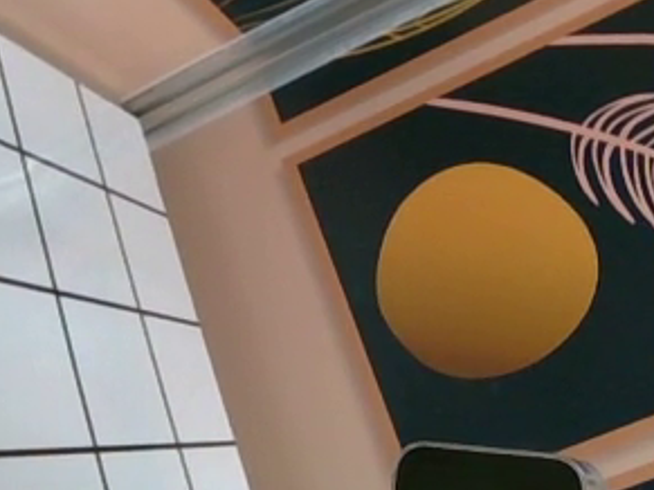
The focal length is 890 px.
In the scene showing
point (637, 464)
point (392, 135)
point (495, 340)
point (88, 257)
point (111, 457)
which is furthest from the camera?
point (392, 135)

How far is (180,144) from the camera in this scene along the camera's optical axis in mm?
820

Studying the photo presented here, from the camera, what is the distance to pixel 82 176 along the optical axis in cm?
64.4

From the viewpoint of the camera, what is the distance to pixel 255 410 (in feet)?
2.40

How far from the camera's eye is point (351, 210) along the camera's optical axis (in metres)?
0.77

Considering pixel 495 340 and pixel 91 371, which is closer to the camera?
pixel 91 371

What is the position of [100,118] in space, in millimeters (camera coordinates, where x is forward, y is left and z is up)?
(713, 182, 102)

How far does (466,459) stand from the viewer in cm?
19.2

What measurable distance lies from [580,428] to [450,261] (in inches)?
6.55

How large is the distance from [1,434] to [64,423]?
0.06 meters

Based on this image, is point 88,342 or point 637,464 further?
point 637,464

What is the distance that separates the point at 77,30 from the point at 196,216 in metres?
0.19

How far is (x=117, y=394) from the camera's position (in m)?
0.57

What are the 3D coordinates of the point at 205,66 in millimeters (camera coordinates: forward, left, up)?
(806, 110, 162)

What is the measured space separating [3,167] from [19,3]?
0.15m

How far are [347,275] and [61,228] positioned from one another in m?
0.26

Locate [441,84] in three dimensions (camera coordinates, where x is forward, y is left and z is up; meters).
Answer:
(0.766, -0.099, 0.139)

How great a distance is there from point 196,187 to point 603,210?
1.157 ft

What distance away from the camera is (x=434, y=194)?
75.0 cm

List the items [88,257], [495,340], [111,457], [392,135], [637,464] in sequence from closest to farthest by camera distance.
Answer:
[111,457] → [88,257] → [637,464] → [495,340] → [392,135]

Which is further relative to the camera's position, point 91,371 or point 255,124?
point 255,124

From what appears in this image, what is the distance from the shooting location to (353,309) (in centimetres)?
75.3

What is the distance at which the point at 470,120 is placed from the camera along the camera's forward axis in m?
0.75
